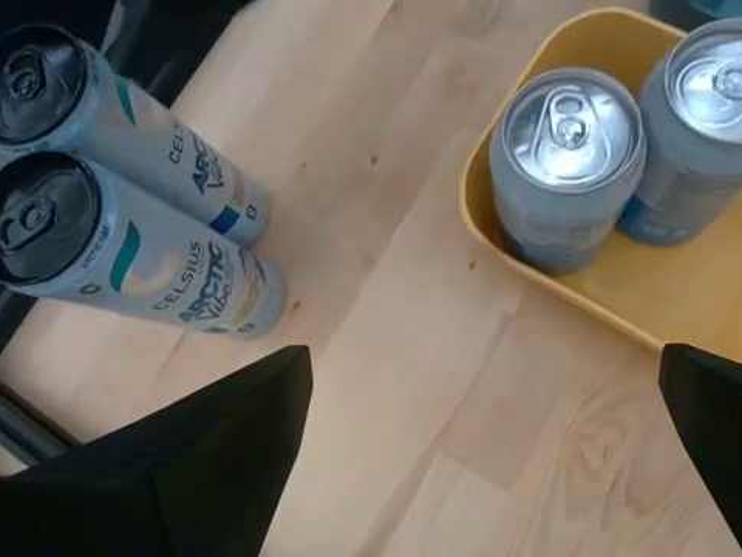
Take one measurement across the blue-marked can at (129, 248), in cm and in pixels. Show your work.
Physical size ≈ 5.2 cm
Opposite edges: (116, 311), (142, 190)
Size in the image = √((142 - 116)² + (311 - 190)²) = 124 px
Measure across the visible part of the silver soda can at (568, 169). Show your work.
Physical size ≈ 6.0 cm
Opposite edges: (496, 128), (625, 202)
Size in the image = √((625 - 496)² + (202 - 128)²) = 149 px
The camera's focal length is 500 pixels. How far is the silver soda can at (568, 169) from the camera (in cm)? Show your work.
Distance from the camera = focal length × physical size / size in the image = 500 × 6.0 / 149 = 20.1 cm
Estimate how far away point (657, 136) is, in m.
0.204
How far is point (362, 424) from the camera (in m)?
0.307
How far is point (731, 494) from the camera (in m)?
0.088
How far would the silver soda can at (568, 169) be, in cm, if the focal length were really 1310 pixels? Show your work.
Distance from the camera = focal length × physical size / size in the image = 1310 × 6.0 / 149 = 52.8 cm
